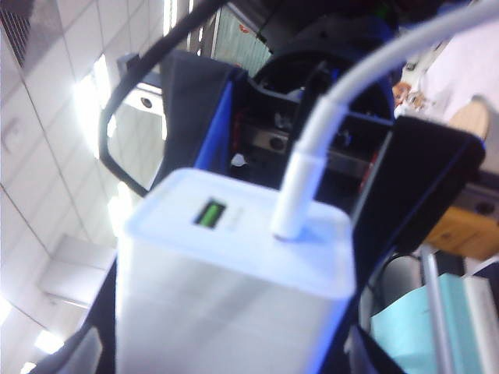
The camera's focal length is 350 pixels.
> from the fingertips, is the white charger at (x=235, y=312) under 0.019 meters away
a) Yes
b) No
b
